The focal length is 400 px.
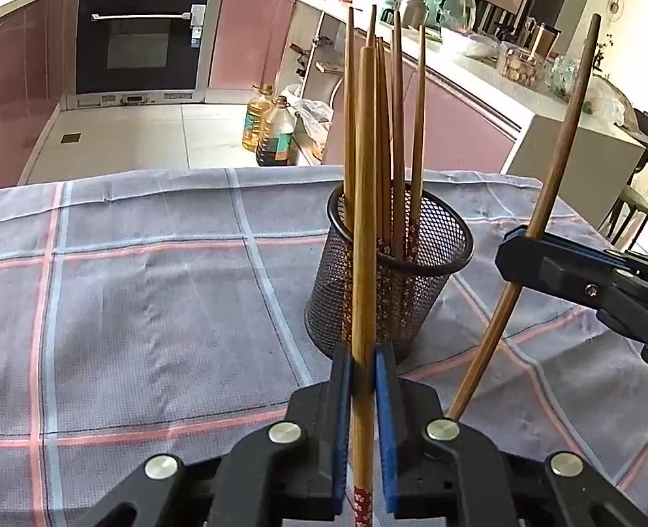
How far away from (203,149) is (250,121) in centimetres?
26.8

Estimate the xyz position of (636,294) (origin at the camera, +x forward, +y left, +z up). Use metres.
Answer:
(0.102, -0.102, -0.011)

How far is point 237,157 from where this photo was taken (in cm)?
187.7

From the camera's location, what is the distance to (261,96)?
1.811 meters

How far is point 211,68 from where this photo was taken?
6.981 ft

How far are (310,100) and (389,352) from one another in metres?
1.786

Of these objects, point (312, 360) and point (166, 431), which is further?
point (312, 360)

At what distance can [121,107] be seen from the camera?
6.699ft

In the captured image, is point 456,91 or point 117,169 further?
point 117,169

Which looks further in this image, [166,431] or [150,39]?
[150,39]

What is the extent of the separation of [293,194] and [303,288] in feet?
0.380

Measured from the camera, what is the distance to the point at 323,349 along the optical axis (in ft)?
0.873

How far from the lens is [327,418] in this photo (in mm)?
86

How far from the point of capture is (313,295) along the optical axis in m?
0.270

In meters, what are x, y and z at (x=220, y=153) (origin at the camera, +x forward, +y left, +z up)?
(1.869, 0.513, 0.532)

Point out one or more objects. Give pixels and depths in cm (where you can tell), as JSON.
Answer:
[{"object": "light chopstick", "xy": [365, 193], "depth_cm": 11.8}, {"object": "black mesh cup", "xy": [390, 278]}, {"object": "darker chopstick", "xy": [560, 167], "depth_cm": 13.1}, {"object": "grey-blue plaid cloth", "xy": [96, 319], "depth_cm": 23.8}]

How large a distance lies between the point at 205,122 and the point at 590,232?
2.056 metres

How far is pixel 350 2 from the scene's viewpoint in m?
1.577
